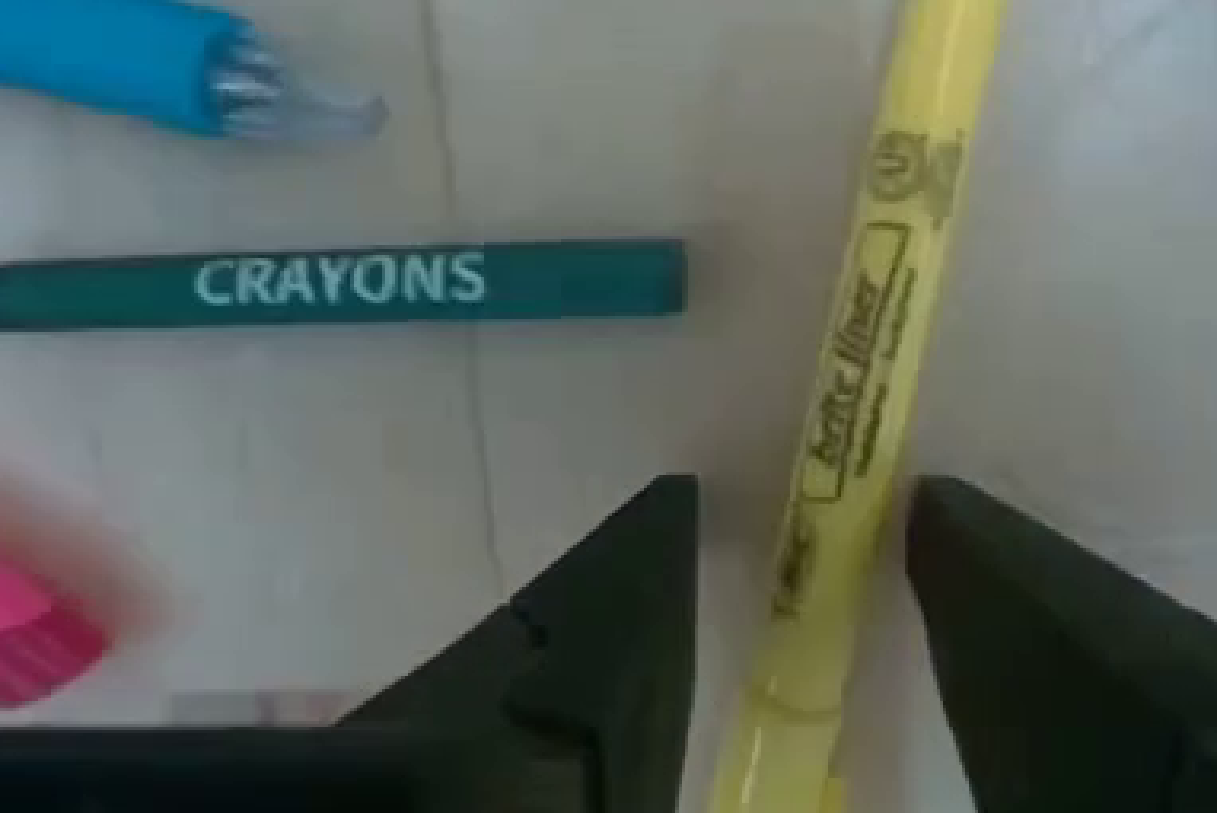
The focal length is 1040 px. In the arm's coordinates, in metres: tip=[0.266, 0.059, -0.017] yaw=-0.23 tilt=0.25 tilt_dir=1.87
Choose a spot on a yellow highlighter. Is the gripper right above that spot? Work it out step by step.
Yellow highlighter: at (858, 301)
Going straight down, the gripper lands at: (815, 515)
Error right in the image ≈ 0.004 m
Error up in the image ≈ 0.022 m
Image right, in the arm's axes = (cos(yaw), sin(yaw)) = (cos(-0.23), sin(-0.23)) = (0.974, -0.228)
Image up, in the arm's axes = (-sin(yaw), cos(yaw)) = (0.228, 0.974)
Move = error right × image right + error up × image up = 0.004 × (0.974, -0.228) + 0.022 × (0.228, 0.974) = (0.009, 0.021) m
New position = tip + move = (0.266, 0.059) + (0.009, 0.021) = (0.275, 0.080) m
Length of the move = √(0.009² + 0.021²) = 0.023 m
Lined up (within 0.02 m)? 0.023 ≥ 0.02, so no
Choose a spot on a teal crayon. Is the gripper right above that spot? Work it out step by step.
Teal crayon: at (304, 285)
Going straight down, the gripper lands at: (815, 515)
Error right in the image ≈ -0.053 m
Error up in the image ≈ 0.024 m
Image right, in the arm's axes = (cos(yaw), sin(yaw)) = (cos(-0.23), sin(-0.23)) = (0.974, -0.228)
Image up, in the arm's axes = (-sin(yaw), cos(yaw)) = (0.228, 0.974)
Move = error right × image right + error up × image up = -0.053 × (0.974, -0.228) + 0.024 × (0.228, 0.974) = (-0.046, 0.035) m
New position = tip + move = (0.266, 0.059) + (-0.046, 0.035) = (0.220, 0.094) m
Length of the move = √((-0.046)² + 0.035²) = 0.058 m
Lined up (within 0.02 m)? 0.058 ≥ 0.02, so no
